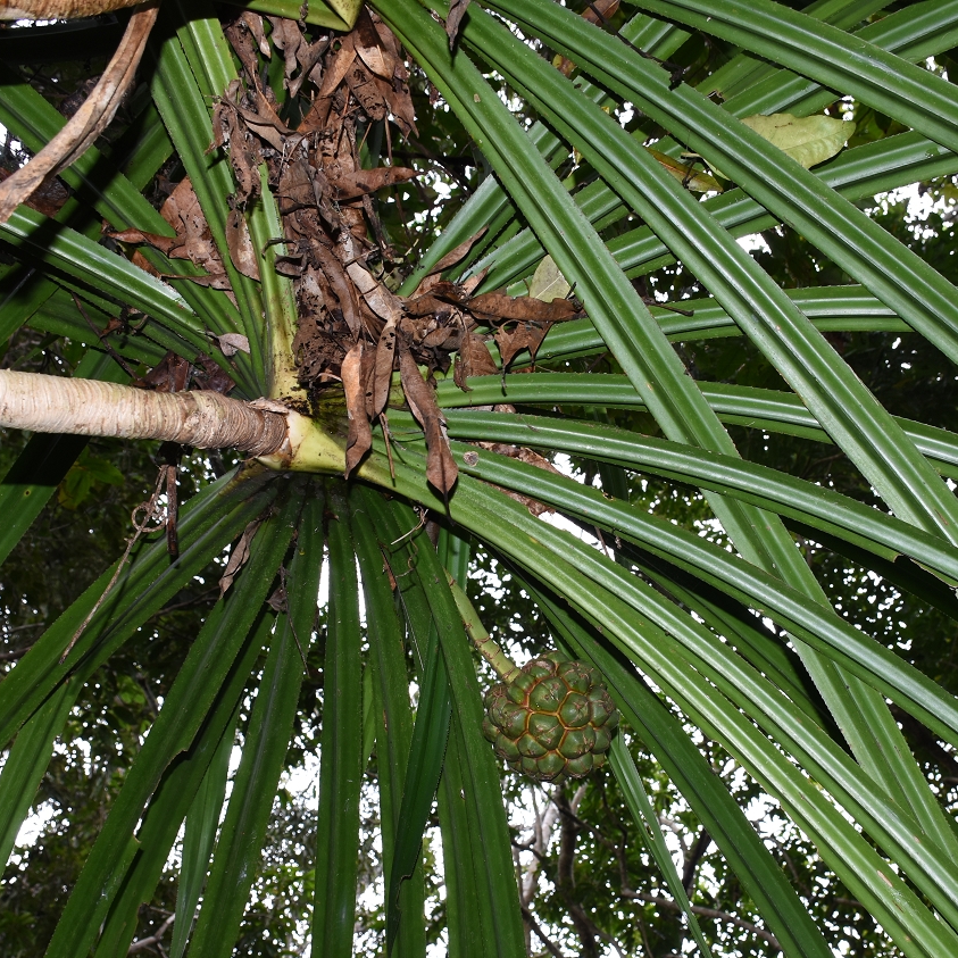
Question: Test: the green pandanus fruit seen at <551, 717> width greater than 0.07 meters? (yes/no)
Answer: yes

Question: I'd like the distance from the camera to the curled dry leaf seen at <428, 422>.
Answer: 1.11 meters

